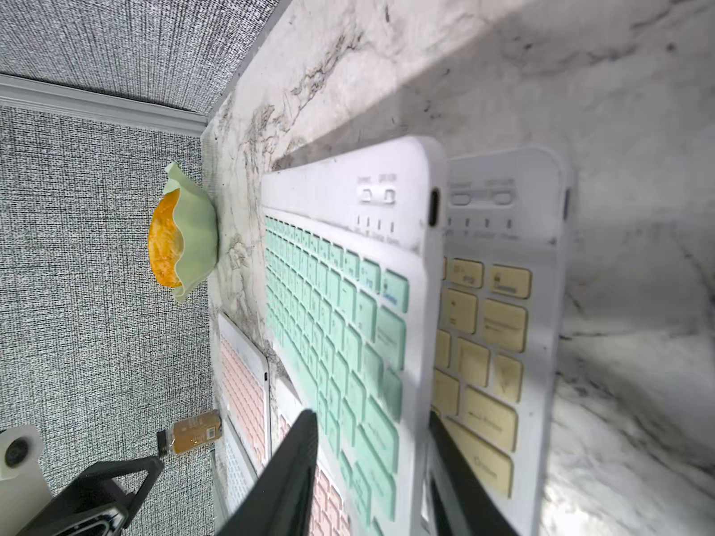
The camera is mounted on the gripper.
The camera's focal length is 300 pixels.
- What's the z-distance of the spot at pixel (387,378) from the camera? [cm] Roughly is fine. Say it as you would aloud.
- nine centimetres
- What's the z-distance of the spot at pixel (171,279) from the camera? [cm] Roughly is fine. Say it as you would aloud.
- fifty-one centimetres
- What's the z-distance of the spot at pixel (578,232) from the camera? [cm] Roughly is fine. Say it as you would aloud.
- nine centimetres
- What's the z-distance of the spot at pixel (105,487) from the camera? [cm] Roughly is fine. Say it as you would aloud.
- thirty centimetres
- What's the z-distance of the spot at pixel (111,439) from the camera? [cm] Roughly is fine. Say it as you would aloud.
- sixty-eight centimetres
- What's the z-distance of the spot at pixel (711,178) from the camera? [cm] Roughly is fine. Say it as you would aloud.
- six centimetres
